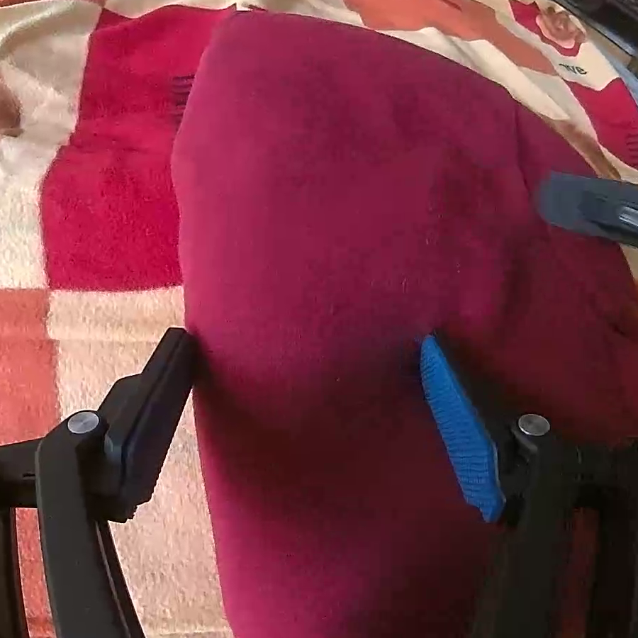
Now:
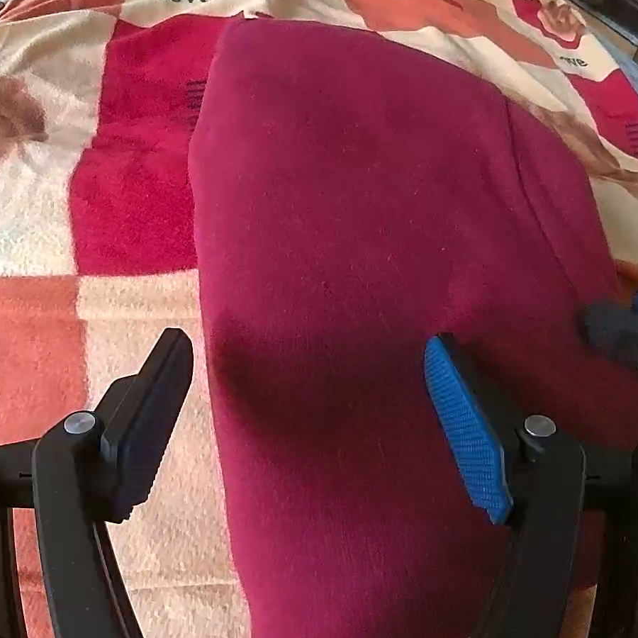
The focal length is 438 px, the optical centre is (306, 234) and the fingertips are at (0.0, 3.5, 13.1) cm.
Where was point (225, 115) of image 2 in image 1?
[216, 113]
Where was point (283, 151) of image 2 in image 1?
[278, 152]
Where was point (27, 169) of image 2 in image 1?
out of view
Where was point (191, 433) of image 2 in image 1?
[176, 470]
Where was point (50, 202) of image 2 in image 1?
[20, 205]
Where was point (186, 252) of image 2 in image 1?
[169, 267]
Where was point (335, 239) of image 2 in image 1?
[335, 246]
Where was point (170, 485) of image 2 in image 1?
[152, 526]
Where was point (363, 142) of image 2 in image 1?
[365, 144]
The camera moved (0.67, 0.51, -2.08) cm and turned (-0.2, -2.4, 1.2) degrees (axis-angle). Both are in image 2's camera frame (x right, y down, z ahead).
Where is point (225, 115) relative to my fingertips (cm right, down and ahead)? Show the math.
In image 1: (216, 113)
Lens distortion: small
Without the rotation = (216, 113) rotated by (0.2, 2.4, -1.2) degrees = (232, 114)
Shift in x = 232 - 225 = 7 px, too small to triangulate
Estimated depth ≈ 16.6 cm
Right of the camera ≈ -3.2 cm
Down from the camera ≈ -4.7 cm
Offset = (right, down, depth) - fingertips = (-3.2, -4.7, 16.6) - (0.0, 3.5, 13.1) = (-3.2, -8.2, 3.5) cm
If I closed now, would that point be between the fingertips? no
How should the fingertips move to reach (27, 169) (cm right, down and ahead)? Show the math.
In image 1: out of view, so can't triangulate
Estimated depth ≈ 20.3 cm
Right of the camera ≈ -15.3 cm
Down from the camera ≈ -3.6 cm
Offset = (right, down, depth) - fingertips = (-15.3, -3.6, 20.3) - (0.0, 3.5, 13.1) = (-15.3, -7.1, 7.2) cm
If I closed now, would that point be between the fingertips? no
